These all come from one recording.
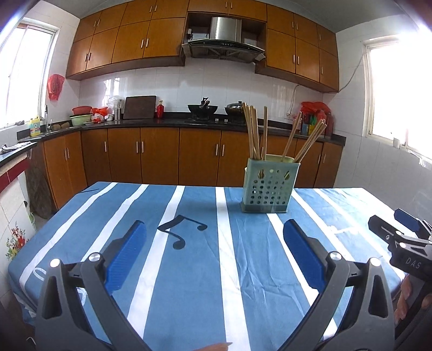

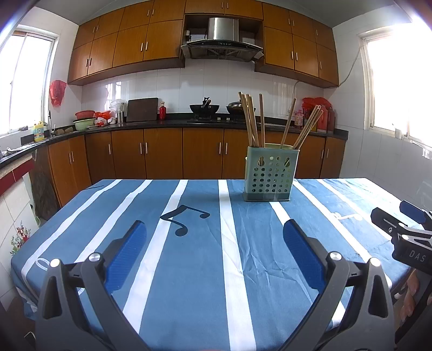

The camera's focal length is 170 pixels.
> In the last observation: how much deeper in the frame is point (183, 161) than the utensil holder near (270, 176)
115.4 centimetres
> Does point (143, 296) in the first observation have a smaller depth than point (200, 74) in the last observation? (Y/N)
Y
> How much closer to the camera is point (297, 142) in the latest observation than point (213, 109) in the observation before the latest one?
123.2 centimetres
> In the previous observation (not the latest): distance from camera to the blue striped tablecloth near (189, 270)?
24.1 centimetres
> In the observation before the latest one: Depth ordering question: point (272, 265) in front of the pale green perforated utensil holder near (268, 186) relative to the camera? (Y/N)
Y
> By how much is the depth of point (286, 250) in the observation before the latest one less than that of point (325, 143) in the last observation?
126.9 centimetres
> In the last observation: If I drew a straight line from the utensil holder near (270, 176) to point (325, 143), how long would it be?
164.0 centimetres
